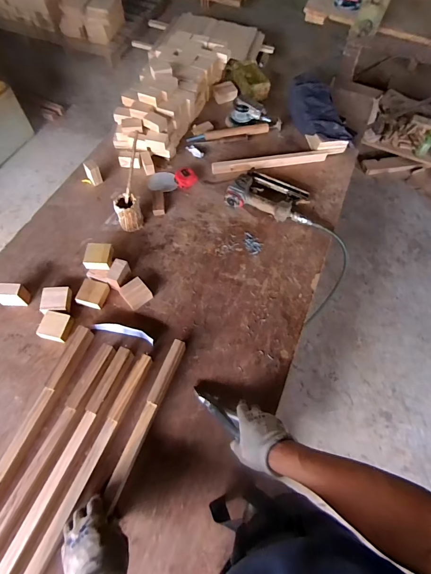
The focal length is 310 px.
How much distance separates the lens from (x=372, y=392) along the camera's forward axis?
4.745 feet

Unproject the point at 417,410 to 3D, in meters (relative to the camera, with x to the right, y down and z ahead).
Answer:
(0.901, 0.555, 1.407)

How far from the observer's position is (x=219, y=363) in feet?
2.46

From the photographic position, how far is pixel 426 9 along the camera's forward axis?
146.2 cm

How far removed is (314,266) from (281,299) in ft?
0.47

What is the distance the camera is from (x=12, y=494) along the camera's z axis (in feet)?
1.93

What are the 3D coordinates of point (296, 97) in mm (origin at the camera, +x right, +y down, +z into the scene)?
(282, -662, 1096)

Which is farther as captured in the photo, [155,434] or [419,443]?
[419,443]

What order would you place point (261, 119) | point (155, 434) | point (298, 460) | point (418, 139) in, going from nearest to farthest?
1. point (298, 460)
2. point (155, 434)
3. point (261, 119)
4. point (418, 139)

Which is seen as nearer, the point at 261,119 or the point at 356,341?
the point at 261,119

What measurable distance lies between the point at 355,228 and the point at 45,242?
5.685 feet

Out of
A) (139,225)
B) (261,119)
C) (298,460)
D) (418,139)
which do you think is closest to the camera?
(298,460)

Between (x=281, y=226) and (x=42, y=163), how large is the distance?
1.84 metres

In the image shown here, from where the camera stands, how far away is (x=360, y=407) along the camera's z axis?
1411mm

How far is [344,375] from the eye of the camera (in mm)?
1477

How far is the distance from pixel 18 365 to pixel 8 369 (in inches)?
0.87

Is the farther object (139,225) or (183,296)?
(139,225)

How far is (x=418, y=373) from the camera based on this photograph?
1.49 m

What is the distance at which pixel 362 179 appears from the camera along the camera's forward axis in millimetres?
1993

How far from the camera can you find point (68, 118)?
7.455 feet

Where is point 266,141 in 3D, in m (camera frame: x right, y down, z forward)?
(0.182, -0.516, 1.115)

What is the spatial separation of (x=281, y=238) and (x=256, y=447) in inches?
22.67

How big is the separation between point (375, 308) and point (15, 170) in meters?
2.33
